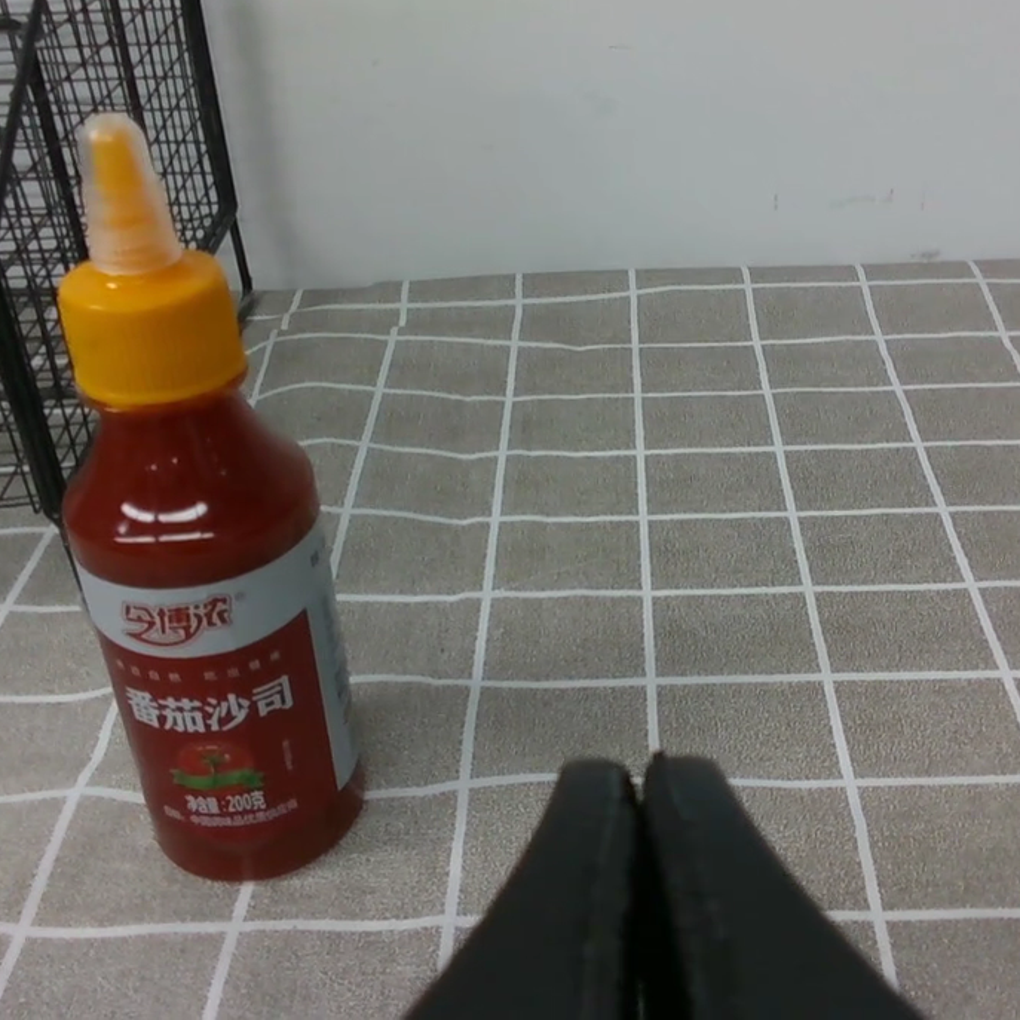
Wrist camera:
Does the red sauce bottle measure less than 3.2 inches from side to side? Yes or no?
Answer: yes
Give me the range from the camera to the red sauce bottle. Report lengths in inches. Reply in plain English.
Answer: It's 10.7 inches away.
